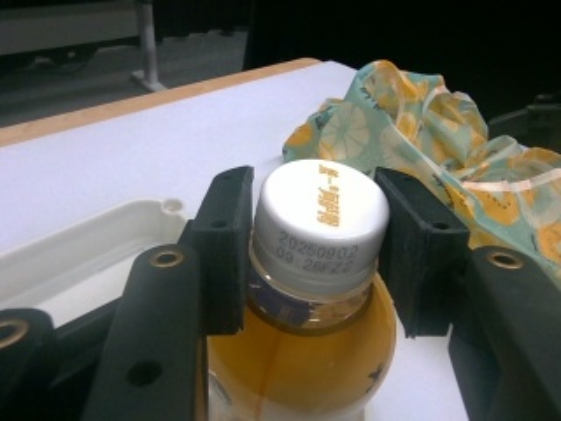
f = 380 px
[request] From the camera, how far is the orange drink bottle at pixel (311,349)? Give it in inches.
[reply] Depth: 3.9 in.
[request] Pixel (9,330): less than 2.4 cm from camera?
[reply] No.
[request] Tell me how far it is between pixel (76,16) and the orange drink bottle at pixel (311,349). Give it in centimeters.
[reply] About 180.9 cm.
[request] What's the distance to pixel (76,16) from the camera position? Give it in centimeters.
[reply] 150.3 cm or so.
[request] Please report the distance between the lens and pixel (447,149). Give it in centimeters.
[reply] The depth is 33.3 cm.
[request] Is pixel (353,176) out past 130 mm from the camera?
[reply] No.
